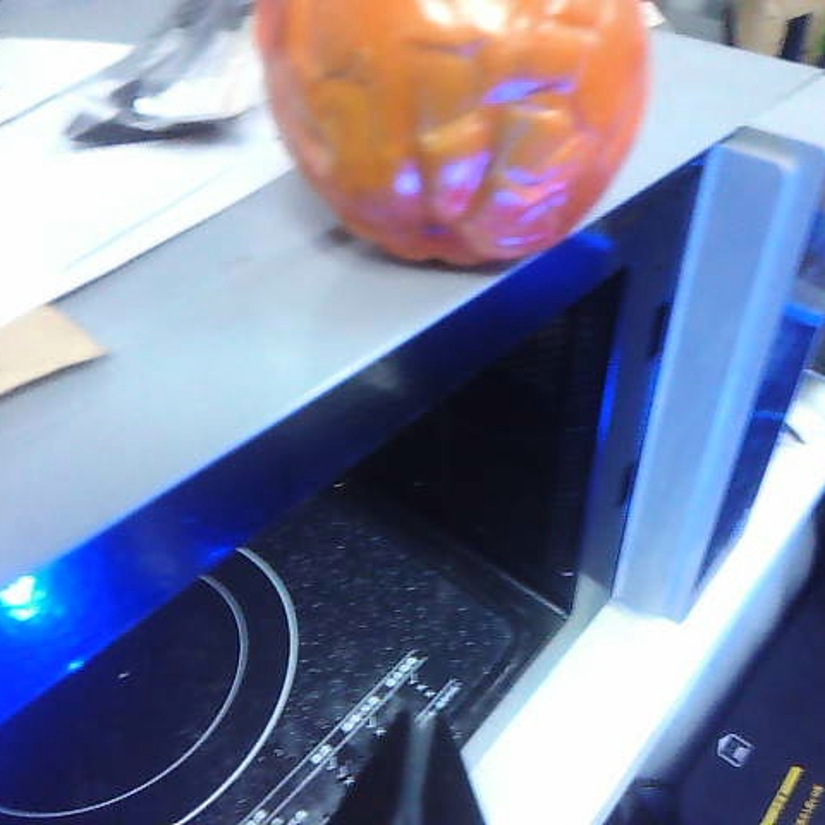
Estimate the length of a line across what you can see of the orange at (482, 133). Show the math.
Physical span ≈ 6.7 cm
Endpoints: (281, 133), (636, 133)
Span in the image = 636 - 281 = 355 px
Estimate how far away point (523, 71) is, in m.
0.127
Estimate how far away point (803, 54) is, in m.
0.524
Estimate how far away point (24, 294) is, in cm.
14.9
